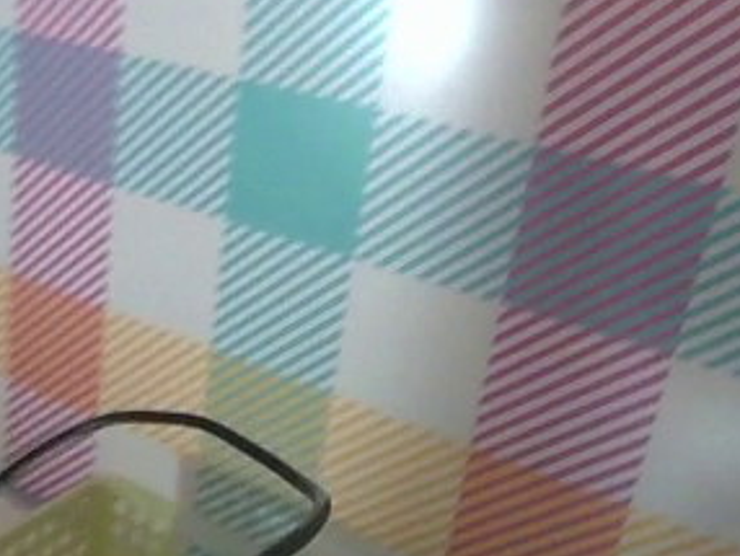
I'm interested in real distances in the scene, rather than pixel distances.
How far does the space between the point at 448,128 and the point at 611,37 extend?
0.300ft

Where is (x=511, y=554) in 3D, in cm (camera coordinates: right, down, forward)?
(7.7, 15.7, 59.8)

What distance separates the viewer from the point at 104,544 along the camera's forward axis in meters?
0.64

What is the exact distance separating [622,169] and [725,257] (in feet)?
0.20

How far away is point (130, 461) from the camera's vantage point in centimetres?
70.6

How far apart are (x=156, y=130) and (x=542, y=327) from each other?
10.19 inches

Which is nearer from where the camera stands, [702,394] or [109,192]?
[702,394]

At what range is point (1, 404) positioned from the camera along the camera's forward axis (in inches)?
29.54

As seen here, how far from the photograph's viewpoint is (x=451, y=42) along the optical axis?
0.53 metres

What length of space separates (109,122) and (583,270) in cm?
30.4

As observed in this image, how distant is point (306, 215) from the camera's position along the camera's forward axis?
593 mm

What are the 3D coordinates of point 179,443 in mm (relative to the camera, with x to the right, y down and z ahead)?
(-129, 113, 682)

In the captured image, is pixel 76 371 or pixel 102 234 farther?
pixel 76 371

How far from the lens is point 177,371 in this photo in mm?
667

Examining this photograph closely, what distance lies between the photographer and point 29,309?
2.328 feet

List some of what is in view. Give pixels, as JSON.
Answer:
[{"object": "black cable", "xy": [143, 417]}]

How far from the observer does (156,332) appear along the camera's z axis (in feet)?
2.18

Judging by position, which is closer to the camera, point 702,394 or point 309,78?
point 702,394
